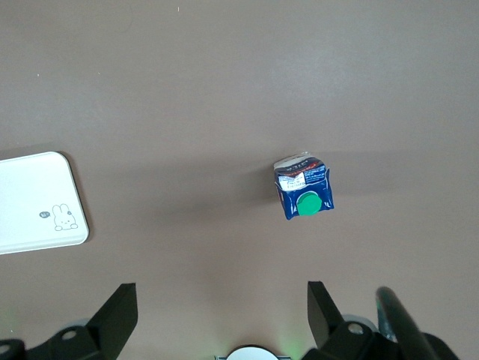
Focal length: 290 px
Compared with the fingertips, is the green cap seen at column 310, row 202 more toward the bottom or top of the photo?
top
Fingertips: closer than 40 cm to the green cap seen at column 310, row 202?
yep
